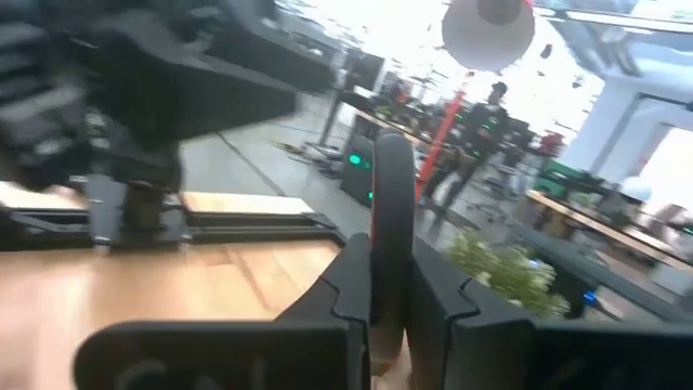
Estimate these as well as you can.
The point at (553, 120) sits 3784 mm from the camera.
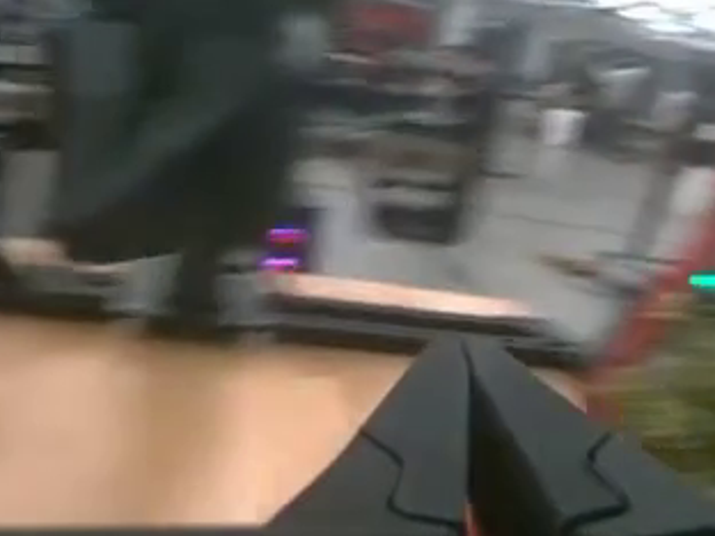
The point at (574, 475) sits 65 mm from the camera.
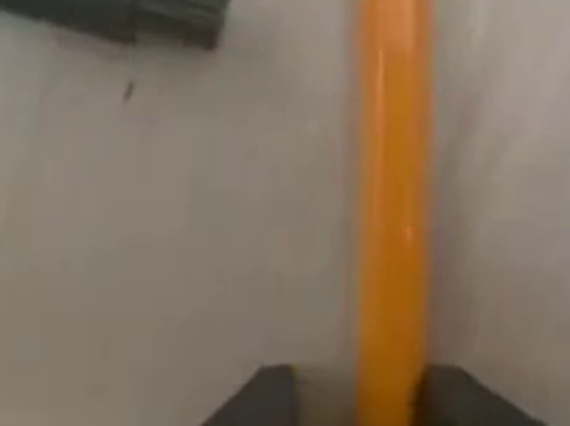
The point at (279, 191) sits 88 mm from the camera.
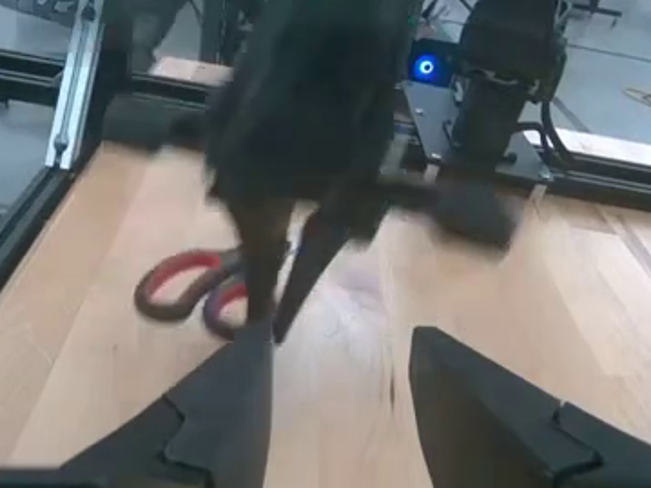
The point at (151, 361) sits 310 mm from the camera.
